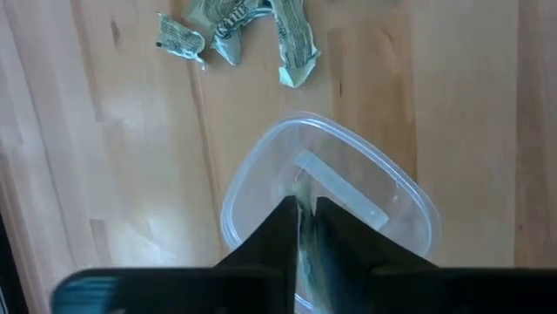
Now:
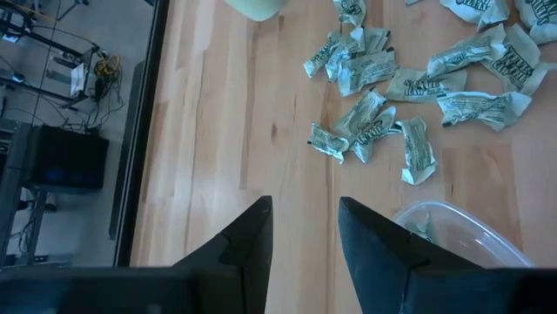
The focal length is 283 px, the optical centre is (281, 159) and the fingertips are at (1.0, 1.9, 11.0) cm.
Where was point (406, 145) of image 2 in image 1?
[279, 32]
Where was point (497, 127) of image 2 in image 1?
out of view
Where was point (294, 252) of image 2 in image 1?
[176, 191]
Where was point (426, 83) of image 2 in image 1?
out of view
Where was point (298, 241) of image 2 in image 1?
[177, 178]
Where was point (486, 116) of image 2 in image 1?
out of view
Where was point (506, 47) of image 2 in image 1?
out of view
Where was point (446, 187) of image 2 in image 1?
[333, 86]
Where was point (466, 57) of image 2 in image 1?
out of view
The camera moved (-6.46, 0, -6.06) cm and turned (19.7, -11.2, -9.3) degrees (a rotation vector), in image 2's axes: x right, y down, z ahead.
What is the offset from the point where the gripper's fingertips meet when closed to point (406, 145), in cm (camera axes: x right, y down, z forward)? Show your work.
Same point in image 1: (279, 32)
Lens distortion: small
Without the rotation = (279, 32) rotated by (-19.7, 11.2, 9.3) degrees = (345, 141)
Disparity in x = 345 − 406 = -61 px
Pixels from centre = 345 − 281 = 64 px
Depth = (focal length × move right − pixels from centre × move ahead) ÷ disparity = (283 × (-6.46) − 64 × (-6.06)) ÷ (-61) = (-1828.18 − (-387.84)) ÷ (-61) = -1440.34 ÷ (-61) = 23.6 cm
Right of the camera ≈ 10.6 cm
Down from the camera ≈ -1.1 cm
Offset = (right, down, depth) − fingertips = (10.6, -1.1, 23.6) − (1.0, 1.9, 11.0) = (9.6, -3.0, 12.6) cm
If I closed now, would that point be between the fingertips? no
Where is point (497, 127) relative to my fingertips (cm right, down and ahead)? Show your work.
Same point in image 1: out of view, so can't triangulate
Depth by eye ≈ 19.8 cm
Right of the camera ≈ 15.4 cm
Down from the camera ≈ -2.2 cm
Offset = (right, down, depth) − fingertips = (15.4, -2.2, 19.8) − (1.0, 1.9, 11.0) = (14.4, -4.1, 8.8) cm
If I closed now, would that point be between the fingertips? no
